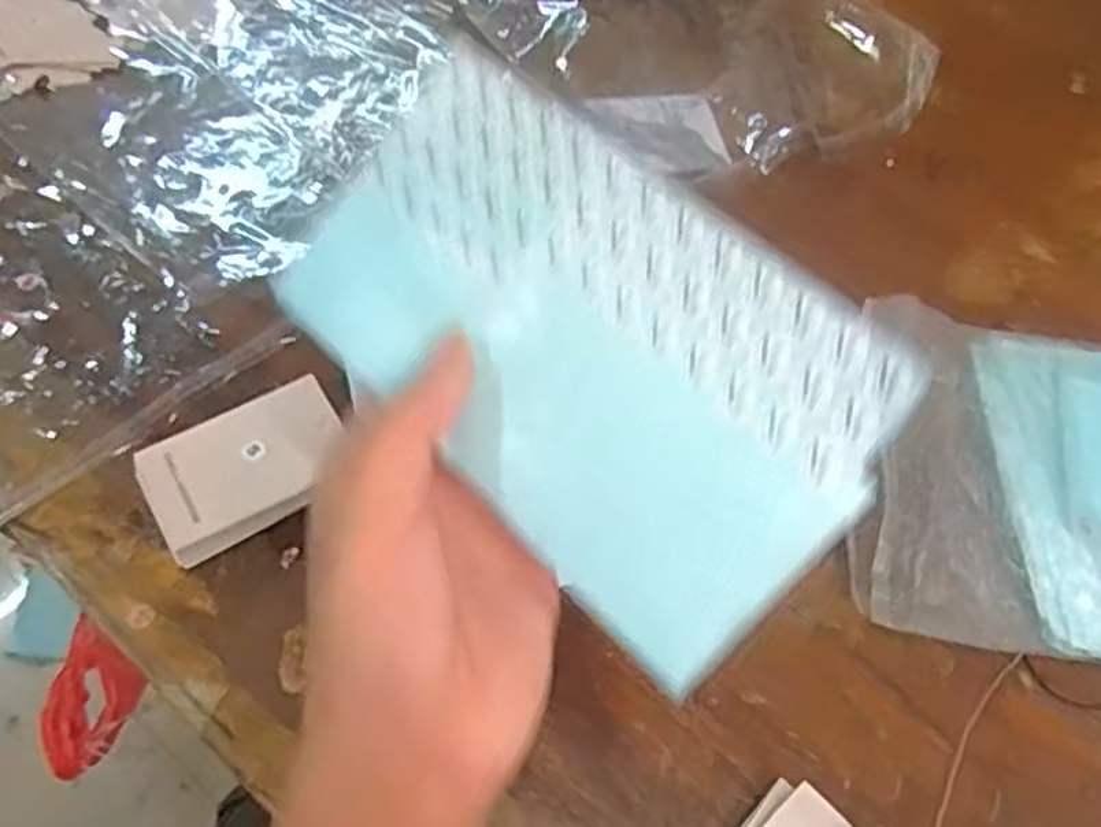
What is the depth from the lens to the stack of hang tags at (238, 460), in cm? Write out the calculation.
Opposite edges: (150, 512), (341, 420)
True span across the line of sight ≈ 9.0 cm
Span in pixels = √((341 − 150)² + (512 − 420)²) = 212 px
Focal length ≈ 850 px
Depth = focal length × true span / span in pixels = 850 × 9.0 / 212 = 36.1 cm
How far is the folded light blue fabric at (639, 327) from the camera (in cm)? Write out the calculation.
Opposite edges: (350, 180), (833, 547)
True span across the line of sight ≈ 15.6 cm
Span in pixels = √((833 − 350)² + (547 − 180)²) = 607 px
Depth = focal length × true span / span in pixels = 850 × 15.6 / 607 = 21.8 cm
